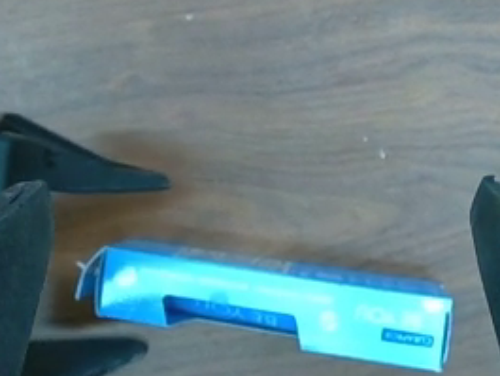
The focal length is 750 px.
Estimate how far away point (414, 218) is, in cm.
36.4
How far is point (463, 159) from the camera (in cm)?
36.3
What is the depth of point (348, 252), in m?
0.368
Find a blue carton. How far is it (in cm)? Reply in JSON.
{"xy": [357, 314], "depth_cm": 32.9}
